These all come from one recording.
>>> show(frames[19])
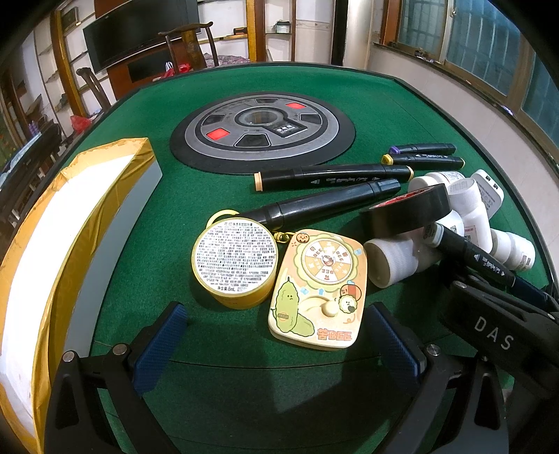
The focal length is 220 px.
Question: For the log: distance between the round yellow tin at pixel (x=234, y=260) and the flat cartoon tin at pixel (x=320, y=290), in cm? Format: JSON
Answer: {"estimate_cm": 4.3}

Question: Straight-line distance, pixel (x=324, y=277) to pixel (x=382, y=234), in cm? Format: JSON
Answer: {"estimate_cm": 3.9}

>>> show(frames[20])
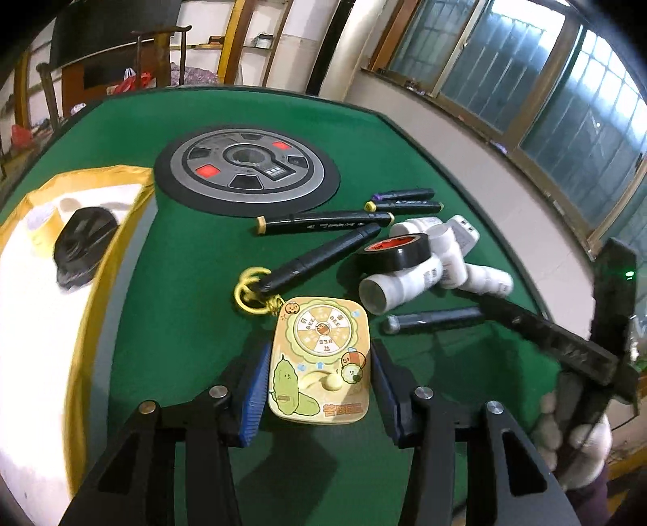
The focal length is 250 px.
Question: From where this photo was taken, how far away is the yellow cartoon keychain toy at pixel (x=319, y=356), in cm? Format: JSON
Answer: {"estimate_cm": 10.4}

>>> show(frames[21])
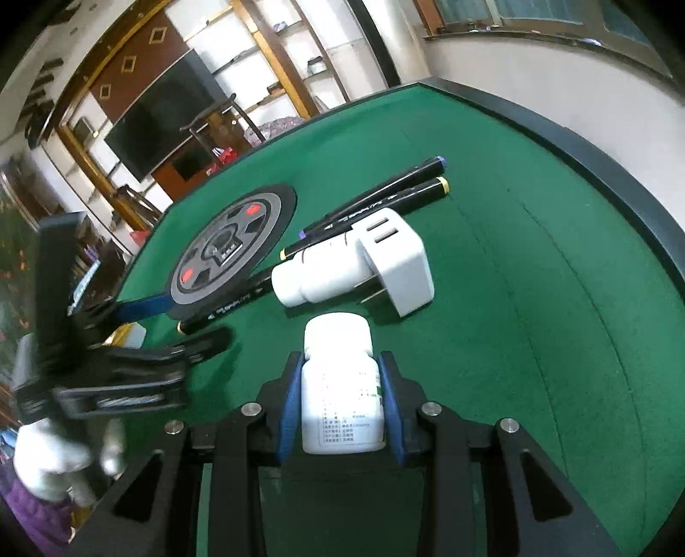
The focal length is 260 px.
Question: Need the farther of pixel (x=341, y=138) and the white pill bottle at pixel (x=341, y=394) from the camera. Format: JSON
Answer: {"estimate": "pixel (x=341, y=138)"}

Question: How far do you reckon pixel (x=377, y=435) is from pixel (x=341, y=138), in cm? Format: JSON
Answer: {"estimate_cm": 40.4}

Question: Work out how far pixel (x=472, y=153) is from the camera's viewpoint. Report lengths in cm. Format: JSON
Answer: {"estimate_cm": 21.0}

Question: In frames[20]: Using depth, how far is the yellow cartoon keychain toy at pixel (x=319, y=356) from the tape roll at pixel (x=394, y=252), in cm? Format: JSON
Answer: {"estimate_cm": 9.8}

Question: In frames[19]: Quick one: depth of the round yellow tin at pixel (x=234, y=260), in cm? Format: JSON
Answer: {"estimate_cm": 9.3}

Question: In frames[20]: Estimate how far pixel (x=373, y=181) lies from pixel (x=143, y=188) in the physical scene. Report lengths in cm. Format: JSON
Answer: {"estimate_cm": 28.2}

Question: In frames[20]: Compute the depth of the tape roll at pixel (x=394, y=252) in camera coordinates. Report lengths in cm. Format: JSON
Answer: {"estimate_cm": 16.8}

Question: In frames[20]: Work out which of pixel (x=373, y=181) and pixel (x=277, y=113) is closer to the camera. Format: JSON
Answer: {"estimate": "pixel (x=373, y=181)"}

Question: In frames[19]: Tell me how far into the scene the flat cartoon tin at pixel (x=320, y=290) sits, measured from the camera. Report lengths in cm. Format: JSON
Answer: {"estimate_cm": 9.9}

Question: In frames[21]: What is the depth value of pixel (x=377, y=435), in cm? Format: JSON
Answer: {"estimate_cm": 8.5}

